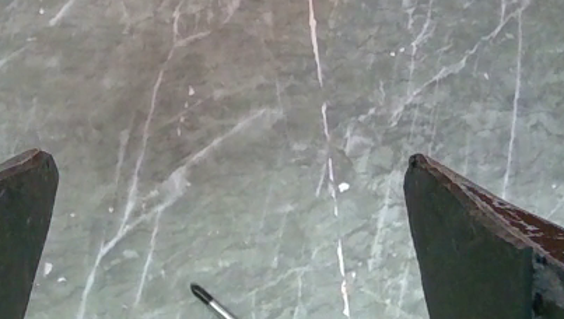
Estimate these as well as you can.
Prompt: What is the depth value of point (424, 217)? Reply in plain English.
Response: Roughly 138 millimetres.

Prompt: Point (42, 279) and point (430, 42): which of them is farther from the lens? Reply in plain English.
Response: The farther one is point (430, 42).

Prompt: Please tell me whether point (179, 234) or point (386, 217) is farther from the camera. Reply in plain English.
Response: I think point (386, 217).

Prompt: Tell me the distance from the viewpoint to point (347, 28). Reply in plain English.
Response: I'd say 474 millimetres.

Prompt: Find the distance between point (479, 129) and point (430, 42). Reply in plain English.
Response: Around 82 millimetres.

